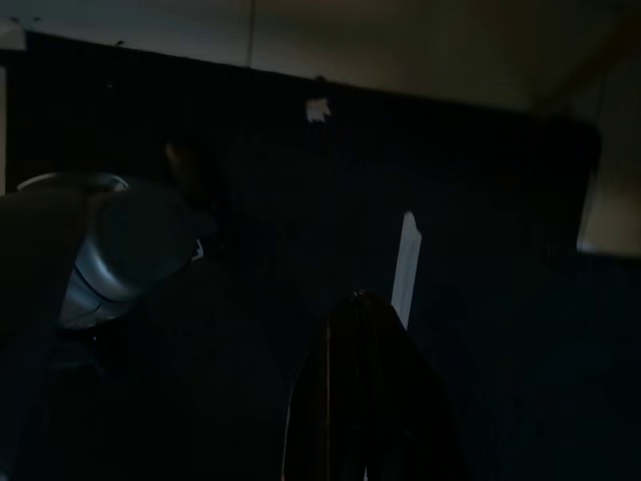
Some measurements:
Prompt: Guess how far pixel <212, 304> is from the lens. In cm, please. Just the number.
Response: 64.2

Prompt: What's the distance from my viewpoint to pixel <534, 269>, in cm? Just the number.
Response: 63.4

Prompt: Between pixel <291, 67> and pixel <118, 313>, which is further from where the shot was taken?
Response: pixel <291, 67>

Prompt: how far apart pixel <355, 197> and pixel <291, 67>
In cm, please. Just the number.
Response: 21.8

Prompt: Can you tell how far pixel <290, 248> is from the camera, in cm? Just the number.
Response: 62.9

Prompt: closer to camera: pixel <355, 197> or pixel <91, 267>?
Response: pixel <91, 267>

